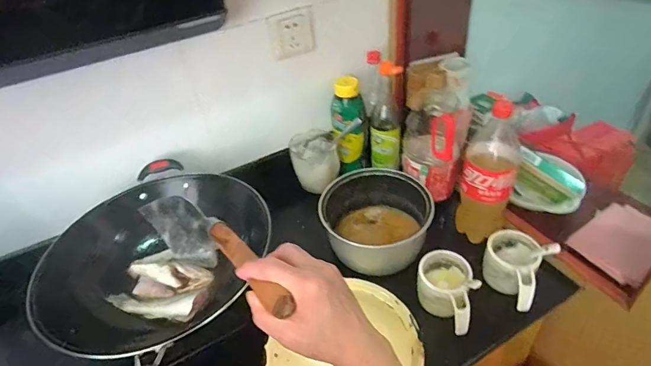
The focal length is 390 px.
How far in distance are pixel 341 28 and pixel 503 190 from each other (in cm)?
45.1

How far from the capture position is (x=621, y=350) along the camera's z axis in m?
0.630

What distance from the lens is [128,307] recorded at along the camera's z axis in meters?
0.633

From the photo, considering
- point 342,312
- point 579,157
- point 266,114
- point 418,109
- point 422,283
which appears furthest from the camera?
point 579,157

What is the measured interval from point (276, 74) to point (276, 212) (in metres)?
0.394

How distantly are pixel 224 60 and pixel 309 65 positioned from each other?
17.1cm

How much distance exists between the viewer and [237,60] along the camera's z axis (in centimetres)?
76.7

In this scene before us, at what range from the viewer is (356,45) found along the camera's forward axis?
0.835m

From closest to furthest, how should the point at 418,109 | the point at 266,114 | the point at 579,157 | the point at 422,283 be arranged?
the point at 422,283
the point at 418,109
the point at 266,114
the point at 579,157

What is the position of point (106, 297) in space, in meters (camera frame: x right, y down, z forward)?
(-0.362, 0.190, 0.644)

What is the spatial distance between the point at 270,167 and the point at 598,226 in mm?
726

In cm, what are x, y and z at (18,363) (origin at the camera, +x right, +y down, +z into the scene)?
(-59.1, 34.8, 74.9)

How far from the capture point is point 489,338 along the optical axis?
70.0 cm

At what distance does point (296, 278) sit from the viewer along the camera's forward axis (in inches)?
13.16

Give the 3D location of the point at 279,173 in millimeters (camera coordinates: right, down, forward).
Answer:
(-124, -24, 1035)

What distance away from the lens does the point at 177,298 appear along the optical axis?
0.622 m

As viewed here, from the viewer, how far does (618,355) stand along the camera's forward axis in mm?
637

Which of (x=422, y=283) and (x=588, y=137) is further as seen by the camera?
(x=588, y=137)

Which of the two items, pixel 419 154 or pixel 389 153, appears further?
pixel 389 153

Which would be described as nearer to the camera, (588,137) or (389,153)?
(389,153)

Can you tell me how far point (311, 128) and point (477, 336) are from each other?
550 mm

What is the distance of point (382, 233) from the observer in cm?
78.4

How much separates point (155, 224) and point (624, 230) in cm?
77.7
